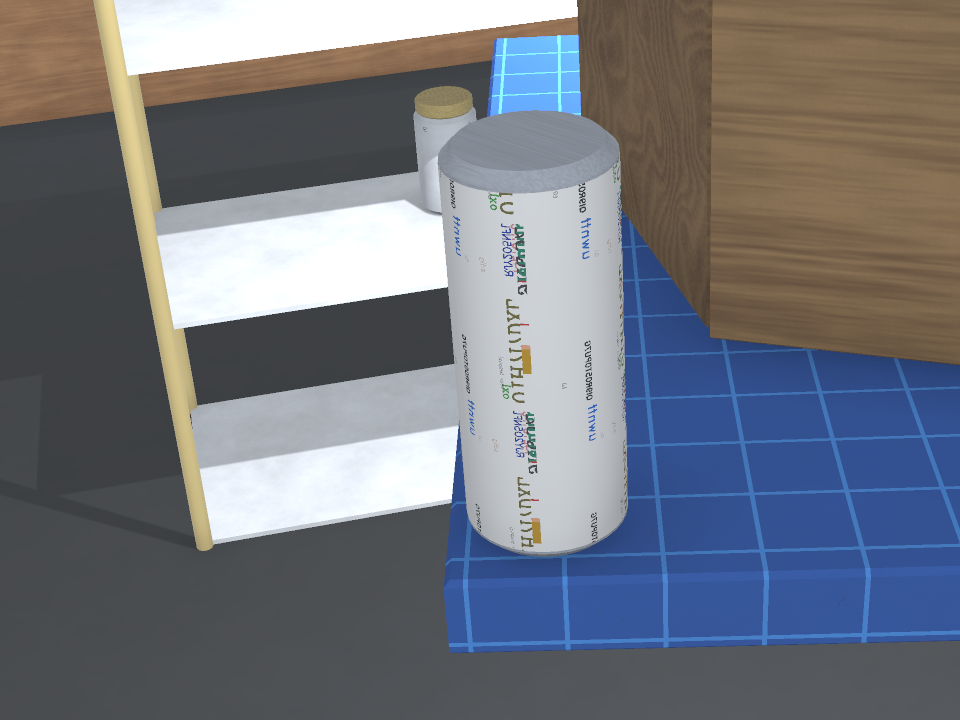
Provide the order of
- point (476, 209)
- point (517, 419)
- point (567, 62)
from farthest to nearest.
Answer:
point (567, 62), point (517, 419), point (476, 209)

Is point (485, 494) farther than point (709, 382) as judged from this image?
No

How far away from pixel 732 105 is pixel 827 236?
0.196 ft

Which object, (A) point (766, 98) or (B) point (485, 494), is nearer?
(B) point (485, 494)

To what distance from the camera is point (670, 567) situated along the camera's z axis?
51.0 centimetres

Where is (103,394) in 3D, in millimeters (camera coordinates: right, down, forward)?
(-476, 44, 2055)

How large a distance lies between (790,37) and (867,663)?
1.083m

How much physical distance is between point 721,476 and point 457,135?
15.7cm

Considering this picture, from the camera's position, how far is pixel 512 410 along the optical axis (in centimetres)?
48.9

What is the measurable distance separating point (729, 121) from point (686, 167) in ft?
0.174

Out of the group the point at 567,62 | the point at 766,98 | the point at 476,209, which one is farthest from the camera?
the point at 567,62

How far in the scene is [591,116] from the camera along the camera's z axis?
0.766m

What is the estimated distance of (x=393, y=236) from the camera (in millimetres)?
1768

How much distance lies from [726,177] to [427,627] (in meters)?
1.089

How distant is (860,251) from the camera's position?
23.19 inches

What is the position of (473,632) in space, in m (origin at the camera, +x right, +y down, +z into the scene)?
(-0.002, 0.087, 0.520)

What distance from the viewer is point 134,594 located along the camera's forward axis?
5.564 ft

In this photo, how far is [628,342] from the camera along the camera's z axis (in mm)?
634

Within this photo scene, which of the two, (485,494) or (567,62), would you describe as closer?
(485,494)

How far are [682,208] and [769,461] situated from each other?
131 millimetres

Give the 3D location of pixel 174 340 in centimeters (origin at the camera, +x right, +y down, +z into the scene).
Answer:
(-30.6, -2.0, 162.9)

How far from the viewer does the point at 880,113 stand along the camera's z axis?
0.561 meters

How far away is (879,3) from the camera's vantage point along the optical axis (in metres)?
0.542
